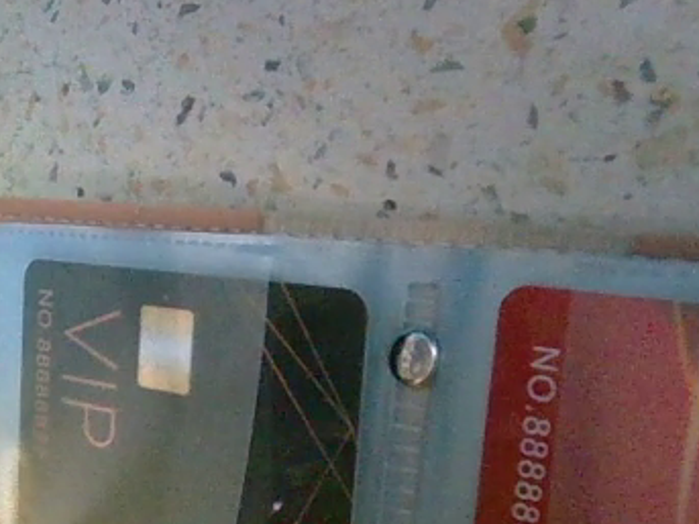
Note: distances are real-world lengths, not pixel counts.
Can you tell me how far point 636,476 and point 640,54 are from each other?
4.3 centimetres

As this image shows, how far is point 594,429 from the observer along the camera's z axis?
82 mm

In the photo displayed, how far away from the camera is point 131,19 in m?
0.120

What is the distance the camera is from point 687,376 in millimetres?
80

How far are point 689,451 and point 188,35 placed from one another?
8.3 centimetres

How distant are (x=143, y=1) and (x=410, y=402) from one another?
0.238 feet

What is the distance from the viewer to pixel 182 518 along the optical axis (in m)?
0.099

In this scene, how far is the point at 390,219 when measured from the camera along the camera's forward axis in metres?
0.099

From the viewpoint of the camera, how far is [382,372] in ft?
0.294

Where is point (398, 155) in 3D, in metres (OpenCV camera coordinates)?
(0.006, -0.013, 0.099)

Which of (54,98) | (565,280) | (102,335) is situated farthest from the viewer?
(54,98)

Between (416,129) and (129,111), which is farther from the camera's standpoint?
(129,111)

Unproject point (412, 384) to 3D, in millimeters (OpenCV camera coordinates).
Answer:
(7, 14, 89)

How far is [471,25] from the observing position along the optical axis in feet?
0.314

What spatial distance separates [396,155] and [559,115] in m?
0.019

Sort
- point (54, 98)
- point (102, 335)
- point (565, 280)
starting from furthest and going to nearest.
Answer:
point (54, 98) → point (102, 335) → point (565, 280)

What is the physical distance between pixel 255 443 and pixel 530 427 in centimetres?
3.2

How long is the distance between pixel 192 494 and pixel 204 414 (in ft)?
0.035

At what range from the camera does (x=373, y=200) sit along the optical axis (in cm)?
10.0

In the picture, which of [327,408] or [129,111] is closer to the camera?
[327,408]

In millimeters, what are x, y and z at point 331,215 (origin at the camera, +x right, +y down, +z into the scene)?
(-3, -6, 103)

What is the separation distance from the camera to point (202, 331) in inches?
3.90
